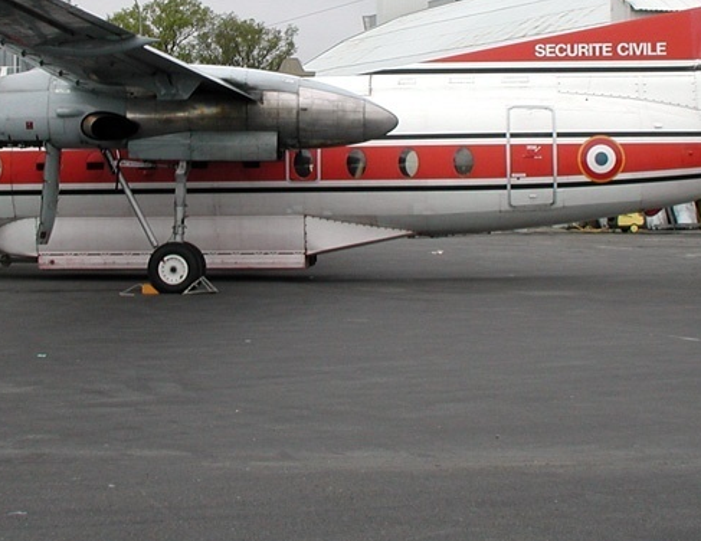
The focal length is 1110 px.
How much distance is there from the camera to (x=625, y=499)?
586 cm

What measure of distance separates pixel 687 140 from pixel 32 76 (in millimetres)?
9371

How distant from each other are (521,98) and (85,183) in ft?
21.7

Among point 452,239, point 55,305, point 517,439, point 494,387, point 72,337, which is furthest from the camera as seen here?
point 452,239

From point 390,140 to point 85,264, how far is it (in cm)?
479

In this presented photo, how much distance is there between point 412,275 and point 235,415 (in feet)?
35.2

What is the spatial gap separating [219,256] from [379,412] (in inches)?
339

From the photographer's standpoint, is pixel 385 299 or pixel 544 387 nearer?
pixel 544 387

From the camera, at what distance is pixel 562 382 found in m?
9.01

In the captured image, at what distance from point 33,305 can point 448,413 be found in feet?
25.1

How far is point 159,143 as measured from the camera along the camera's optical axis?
1547 cm

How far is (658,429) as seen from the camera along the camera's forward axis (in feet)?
24.4

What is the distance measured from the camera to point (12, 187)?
16.7m

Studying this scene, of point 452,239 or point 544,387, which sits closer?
point 544,387

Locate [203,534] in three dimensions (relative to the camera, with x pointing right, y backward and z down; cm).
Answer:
(-68, -525, 121)

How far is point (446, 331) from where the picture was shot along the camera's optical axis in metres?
11.8

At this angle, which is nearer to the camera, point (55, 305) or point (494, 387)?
point (494, 387)

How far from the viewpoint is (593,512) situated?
5642 mm

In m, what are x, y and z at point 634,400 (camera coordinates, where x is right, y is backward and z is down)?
(2.06, -8.32, 0.94)

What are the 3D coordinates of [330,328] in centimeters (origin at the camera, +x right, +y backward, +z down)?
(-22, -1197, 61)

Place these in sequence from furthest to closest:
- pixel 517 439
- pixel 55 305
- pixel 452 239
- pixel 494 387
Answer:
pixel 452 239, pixel 55 305, pixel 494 387, pixel 517 439

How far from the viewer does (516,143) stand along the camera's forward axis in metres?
16.1

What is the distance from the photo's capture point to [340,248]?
1633 cm
